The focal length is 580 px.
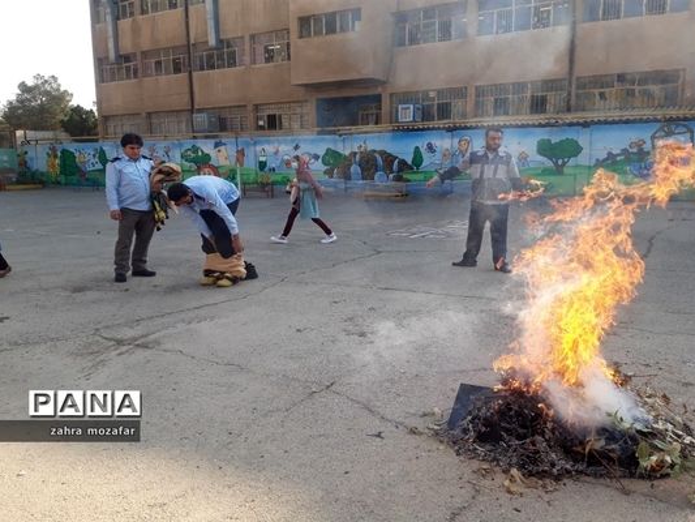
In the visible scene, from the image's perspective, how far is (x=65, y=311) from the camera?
548 cm

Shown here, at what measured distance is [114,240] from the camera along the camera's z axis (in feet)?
33.2

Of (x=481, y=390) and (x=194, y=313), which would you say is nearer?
(x=481, y=390)

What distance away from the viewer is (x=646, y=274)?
21.3 feet

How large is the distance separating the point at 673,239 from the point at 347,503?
26.5ft

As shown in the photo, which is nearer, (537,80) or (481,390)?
(481,390)

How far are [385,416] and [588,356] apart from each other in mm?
1106

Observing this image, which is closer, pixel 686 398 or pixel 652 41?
pixel 686 398

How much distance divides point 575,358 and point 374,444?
109cm

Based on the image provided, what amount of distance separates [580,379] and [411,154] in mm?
15057

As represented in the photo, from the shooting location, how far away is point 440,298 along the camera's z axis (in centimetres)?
562

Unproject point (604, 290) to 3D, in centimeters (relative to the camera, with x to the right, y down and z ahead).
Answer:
(136, 16, 307)

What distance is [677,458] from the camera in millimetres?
2481

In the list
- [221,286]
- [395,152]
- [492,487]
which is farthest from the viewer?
[395,152]

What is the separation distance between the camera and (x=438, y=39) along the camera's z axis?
22.4 metres

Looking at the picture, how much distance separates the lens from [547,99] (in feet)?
67.6

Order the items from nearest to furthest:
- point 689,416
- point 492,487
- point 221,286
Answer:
point 492,487
point 689,416
point 221,286

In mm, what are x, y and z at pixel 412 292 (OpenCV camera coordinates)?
(659, 323, 5863)

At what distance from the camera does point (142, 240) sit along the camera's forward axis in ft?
22.5

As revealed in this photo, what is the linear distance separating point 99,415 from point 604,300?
2902 mm

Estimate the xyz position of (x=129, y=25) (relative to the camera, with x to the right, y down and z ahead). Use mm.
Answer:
(-11729, -12680, 31263)

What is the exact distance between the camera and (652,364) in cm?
380

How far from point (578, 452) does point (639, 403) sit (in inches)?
19.1
